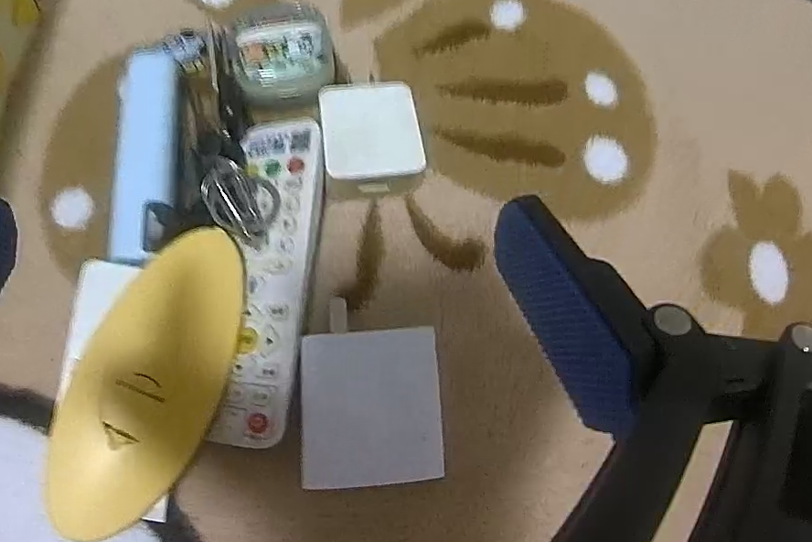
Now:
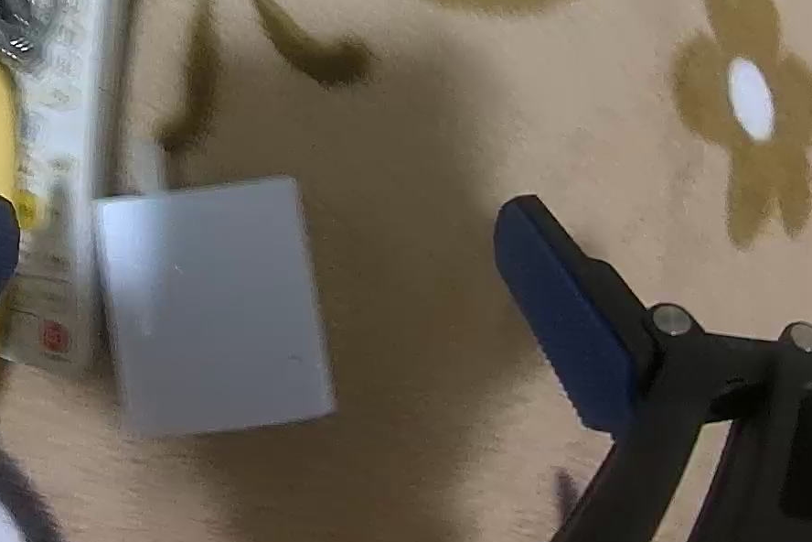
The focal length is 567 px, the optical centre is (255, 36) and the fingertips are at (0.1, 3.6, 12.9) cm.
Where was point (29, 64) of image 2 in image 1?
[255, 242]
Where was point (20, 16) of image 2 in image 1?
[251, 208]
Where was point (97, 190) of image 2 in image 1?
[300, 329]
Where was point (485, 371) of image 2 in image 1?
[545, 468]
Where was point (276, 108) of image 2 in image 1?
[420, 282]
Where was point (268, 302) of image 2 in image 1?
[410, 404]
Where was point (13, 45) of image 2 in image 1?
[247, 228]
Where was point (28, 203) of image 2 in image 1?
[249, 335]
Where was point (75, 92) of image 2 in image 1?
[288, 263]
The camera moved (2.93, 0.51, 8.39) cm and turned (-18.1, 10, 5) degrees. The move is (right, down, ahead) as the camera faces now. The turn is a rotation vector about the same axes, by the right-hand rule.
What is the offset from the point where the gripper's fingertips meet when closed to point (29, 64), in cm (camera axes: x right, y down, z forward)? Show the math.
Same point in image 1: (255, 242)
Lens distortion: too large to triangulate
Depth ≈ 15.4 cm
Right of the camera ≈ -6.5 cm
Down from the camera ≈ 0.8 cm
From the fingertips = (right, down, depth) - fingertips = (-6.5, 0.8, 15.4) - (0.1, 3.6, 12.9) = (-6.6, -2.8, 2.5) cm
If I closed now, would that point be between the fingertips? no
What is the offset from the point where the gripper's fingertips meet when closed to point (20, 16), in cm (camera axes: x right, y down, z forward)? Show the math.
Same point in image 1: (251, 208)
Lens distortion: too large to triangulate
Depth ≈ 16.0 cm
Right of the camera ≈ -7.1 cm
Down from the camera ≈ -0.6 cm
From the fingertips = (right, down, depth) - fingertips = (-7.1, -0.6, 16.0) - (0.1, 3.6, 12.9) = (-7.2, -4.2, 3.1) cm
If I closed now, would that point be between the fingertips? no
